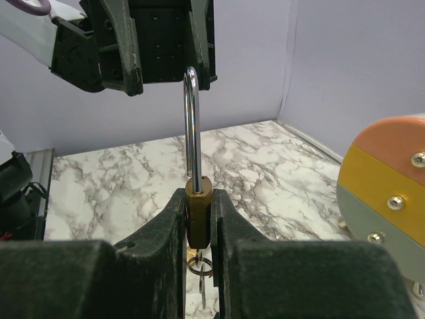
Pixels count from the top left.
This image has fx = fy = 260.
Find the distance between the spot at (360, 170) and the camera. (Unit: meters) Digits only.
0.429

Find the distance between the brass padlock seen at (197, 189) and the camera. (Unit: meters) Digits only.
0.117

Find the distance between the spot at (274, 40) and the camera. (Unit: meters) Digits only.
0.824

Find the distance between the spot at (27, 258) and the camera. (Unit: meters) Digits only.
0.033

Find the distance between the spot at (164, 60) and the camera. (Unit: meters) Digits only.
0.191

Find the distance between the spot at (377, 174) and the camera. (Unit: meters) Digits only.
0.401

